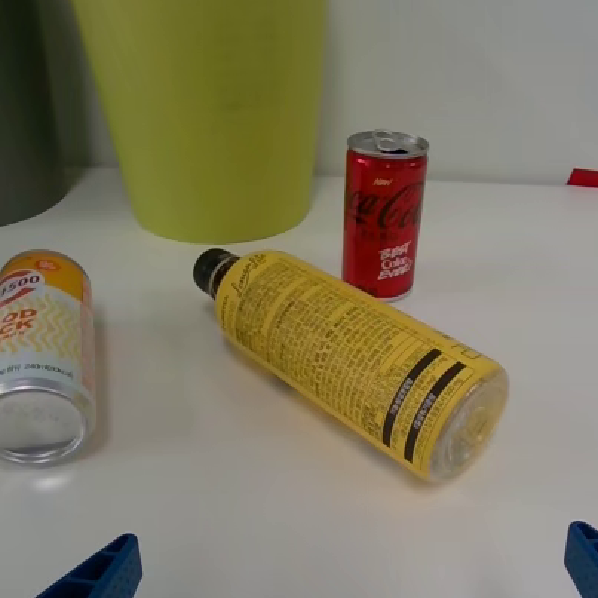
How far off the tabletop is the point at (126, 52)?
138 millimeters

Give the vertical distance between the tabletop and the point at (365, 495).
0 millimeters

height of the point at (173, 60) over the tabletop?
136 millimeters

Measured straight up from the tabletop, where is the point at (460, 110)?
68 millimeters

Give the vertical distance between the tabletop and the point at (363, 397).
43 millimeters

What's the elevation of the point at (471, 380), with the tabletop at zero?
63 millimeters

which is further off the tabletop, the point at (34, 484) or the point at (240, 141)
the point at (240, 141)

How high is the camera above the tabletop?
215 millimeters

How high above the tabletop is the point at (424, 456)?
33 millimeters

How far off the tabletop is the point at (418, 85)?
90 millimeters

